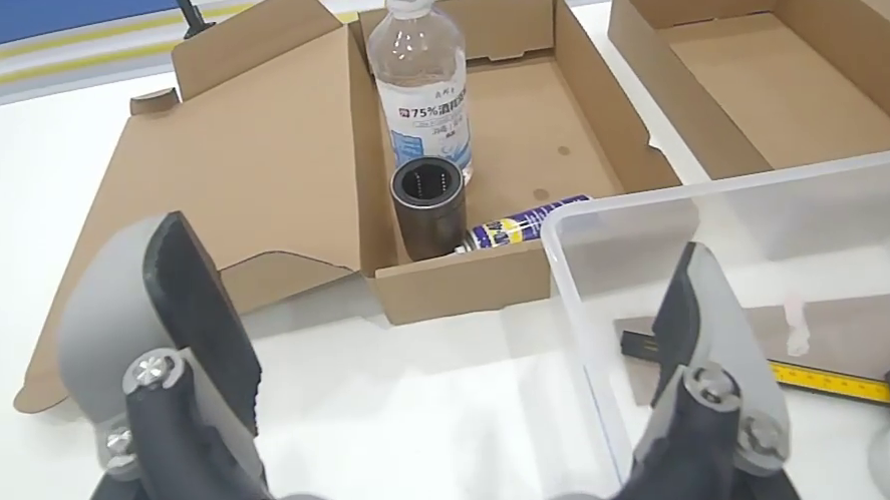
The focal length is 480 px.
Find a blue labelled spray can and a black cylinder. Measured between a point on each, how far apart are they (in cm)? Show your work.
Blue labelled spray can: at (521, 225), depth ≈ 33.1 cm
Black cylinder: at (431, 229), depth ≈ 33.1 cm
Difference across the image ≈ 6.1 cm
Depth difference = 33.1 - 33.1 = 0.0 cm
Total distance = √(difference across the image² + depth difference²) = √(6.1² + 0.0²) = 6.1 cm
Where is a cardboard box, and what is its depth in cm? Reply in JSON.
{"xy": [784, 60], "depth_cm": 48.8}
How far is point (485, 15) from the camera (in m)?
0.495
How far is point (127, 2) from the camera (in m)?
2.249
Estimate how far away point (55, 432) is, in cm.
31.4
